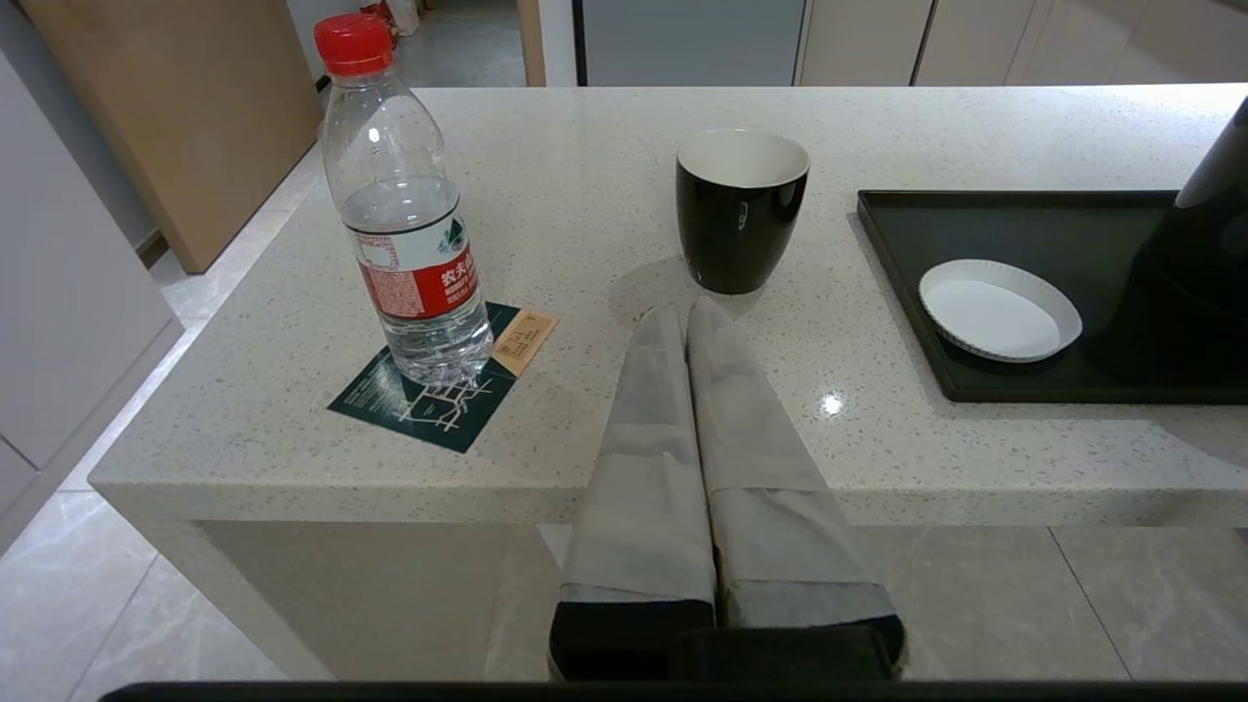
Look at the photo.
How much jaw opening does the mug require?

roughly 0.081 m

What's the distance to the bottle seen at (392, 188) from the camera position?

0.310 m or so.

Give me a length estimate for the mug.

I'd guess 0.120 m.

